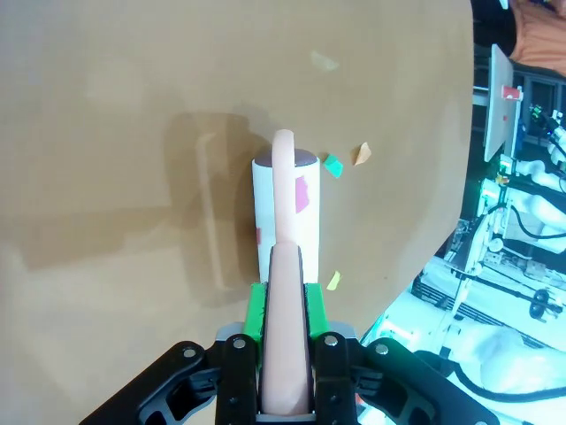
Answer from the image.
[INFO] the lint roller near <285, 213> depth estimate: 5.9 inches
[INFO] the green scrap near <333, 165> camera distance: 11.0 inches
[INFO] the lint roller near <285, 213> to the green scrap near <333, 165> dist: 5.7 inches
[INFO] point <382, 331> depth from viewpoint: 29.1 inches
[INFO] camera-nearest of point <169, 91> and point <26, 275>: point <26, 275>
[INFO] depth to point <41, 251>: 5.0 inches
